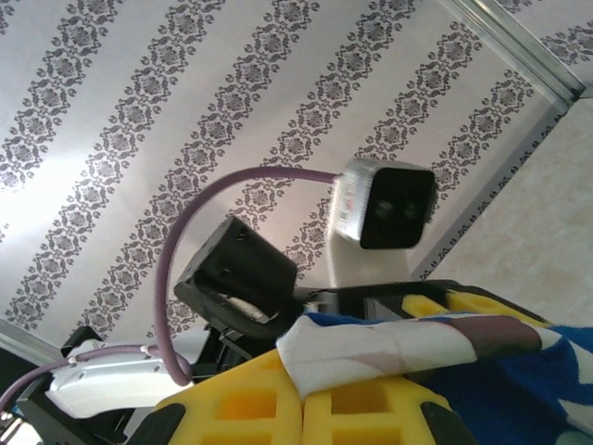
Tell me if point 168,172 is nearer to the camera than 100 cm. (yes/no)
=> yes
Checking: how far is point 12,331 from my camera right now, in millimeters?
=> 764 mm
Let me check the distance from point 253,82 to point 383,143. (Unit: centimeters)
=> 26.1 cm
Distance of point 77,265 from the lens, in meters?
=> 0.734 m
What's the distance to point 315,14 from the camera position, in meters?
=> 0.614 m
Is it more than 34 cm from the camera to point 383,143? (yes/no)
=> yes
